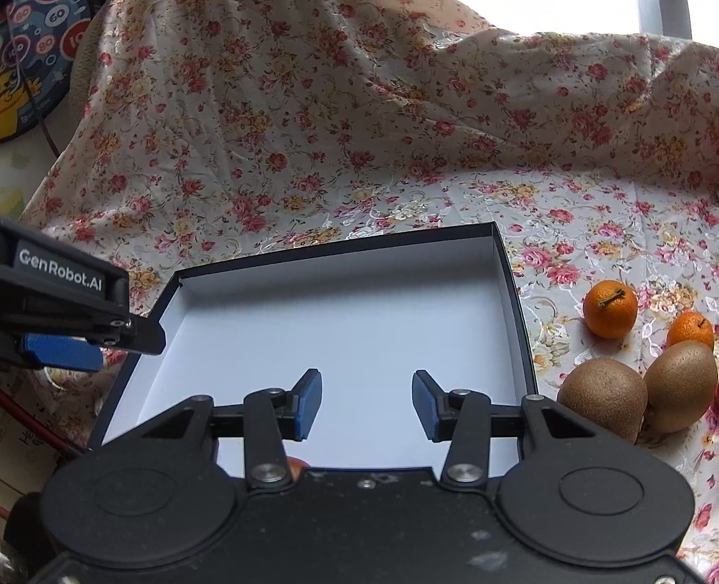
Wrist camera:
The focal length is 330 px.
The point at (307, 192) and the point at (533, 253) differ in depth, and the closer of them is the point at (533, 253).
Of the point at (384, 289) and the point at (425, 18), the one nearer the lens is the point at (384, 289).
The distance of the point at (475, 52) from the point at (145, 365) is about 0.530 metres.
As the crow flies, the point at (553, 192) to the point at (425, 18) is 0.300 metres.
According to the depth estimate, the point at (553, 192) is 0.329 metres from the camera.
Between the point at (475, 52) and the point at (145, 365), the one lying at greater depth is the point at (475, 52).
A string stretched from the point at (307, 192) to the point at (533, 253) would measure 0.295 metres.
